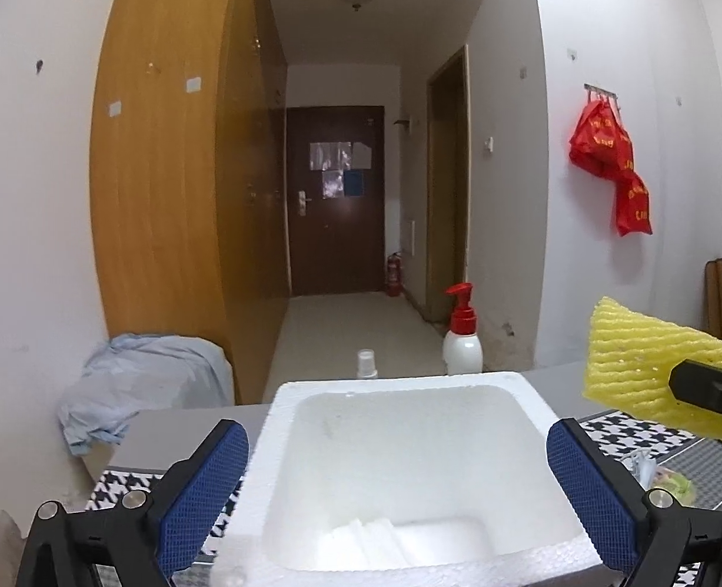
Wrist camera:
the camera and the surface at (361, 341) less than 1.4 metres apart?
No

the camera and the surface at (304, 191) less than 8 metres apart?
Yes

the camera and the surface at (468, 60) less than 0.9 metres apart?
No

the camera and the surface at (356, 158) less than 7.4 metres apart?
Yes

